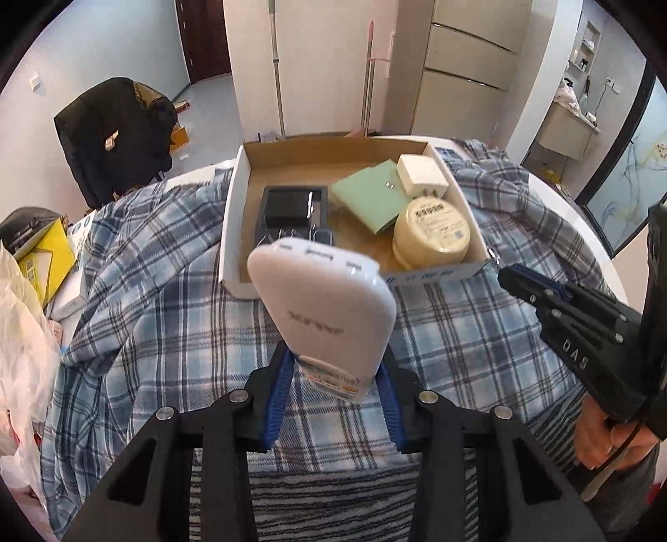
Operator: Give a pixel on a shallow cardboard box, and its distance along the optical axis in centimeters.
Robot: column 235, row 204, 23.0 cm
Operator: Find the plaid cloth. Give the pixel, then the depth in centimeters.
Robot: column 158, row 300, 19.9 cm
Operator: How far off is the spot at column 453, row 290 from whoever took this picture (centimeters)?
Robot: In this image, the depth of the spot at column 453, row 290 is roughly 23.5 cm.
